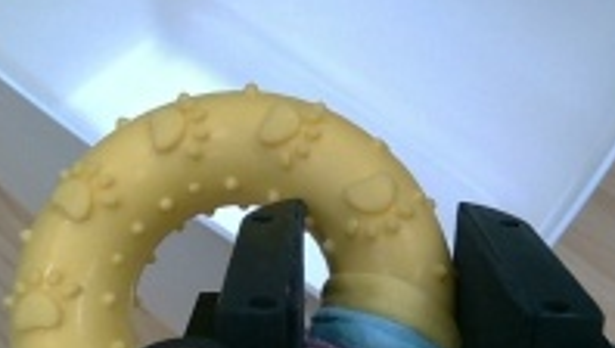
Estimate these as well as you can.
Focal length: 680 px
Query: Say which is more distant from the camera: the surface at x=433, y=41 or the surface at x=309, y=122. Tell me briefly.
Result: The surface at x=433, y=41, I'd say.
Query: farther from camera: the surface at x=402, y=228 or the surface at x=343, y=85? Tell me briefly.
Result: The surface at x=343, y=85.
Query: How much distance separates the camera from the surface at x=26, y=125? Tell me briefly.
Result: 21.0 cm from the camera.
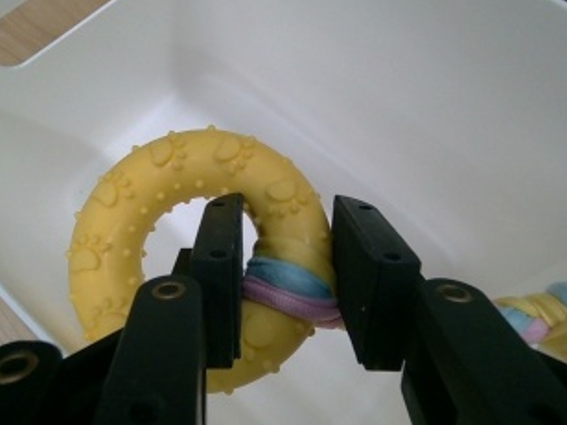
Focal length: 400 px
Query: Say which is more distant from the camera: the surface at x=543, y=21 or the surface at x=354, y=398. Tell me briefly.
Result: The surface at x=354, y=398, I'd say.
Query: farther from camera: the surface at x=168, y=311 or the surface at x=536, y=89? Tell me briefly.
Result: The surface at x=536, y=89.
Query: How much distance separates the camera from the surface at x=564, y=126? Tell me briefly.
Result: 17.0 cm from the camera.
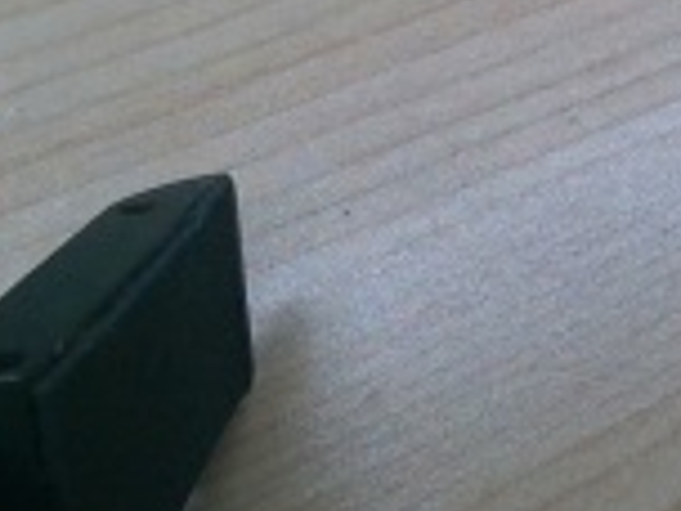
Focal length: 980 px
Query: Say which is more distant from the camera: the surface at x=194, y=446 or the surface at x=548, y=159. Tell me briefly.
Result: The surface at x=548, y=159, I'd say.
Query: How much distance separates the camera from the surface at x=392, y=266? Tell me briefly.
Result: 11.5 cm from the camera.
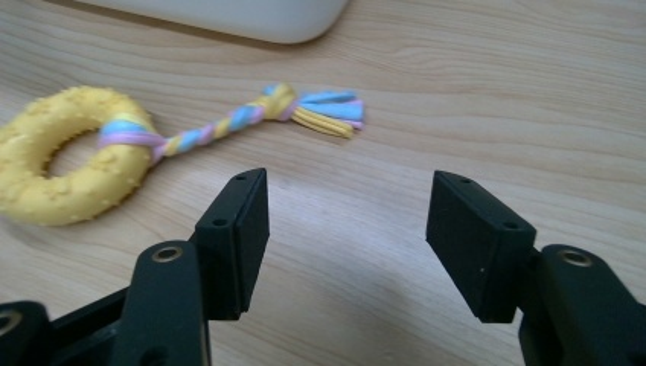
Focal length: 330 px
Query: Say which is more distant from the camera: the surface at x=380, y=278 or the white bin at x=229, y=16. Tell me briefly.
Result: The white bin at x=229, y=16, I'd say.
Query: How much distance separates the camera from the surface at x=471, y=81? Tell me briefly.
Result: 18.1 cm from the camera.
